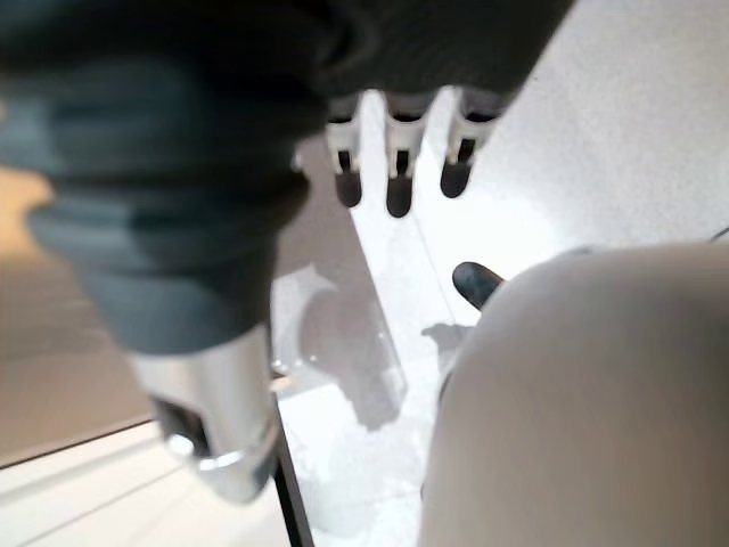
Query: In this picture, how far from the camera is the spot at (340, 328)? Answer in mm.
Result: 666 mm
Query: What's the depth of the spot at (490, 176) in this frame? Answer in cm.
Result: 59.7 cm
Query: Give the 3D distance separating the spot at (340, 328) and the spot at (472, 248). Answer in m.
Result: 0.271 m
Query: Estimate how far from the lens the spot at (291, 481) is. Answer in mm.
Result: 662 mm
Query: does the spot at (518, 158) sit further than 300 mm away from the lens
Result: Yes
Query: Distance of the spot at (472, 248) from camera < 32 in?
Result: Yes
